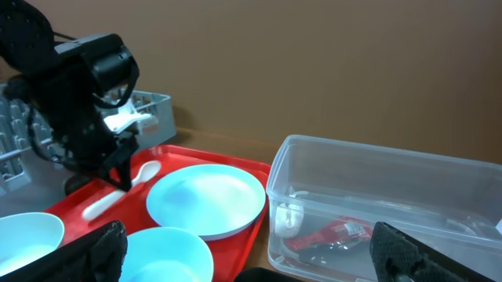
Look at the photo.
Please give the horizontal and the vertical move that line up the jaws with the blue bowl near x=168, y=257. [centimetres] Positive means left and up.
9.4, -17.5
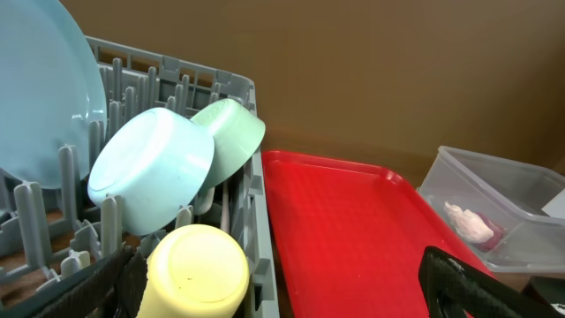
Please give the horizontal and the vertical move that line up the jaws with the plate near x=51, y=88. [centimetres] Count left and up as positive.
23.0, 1.2
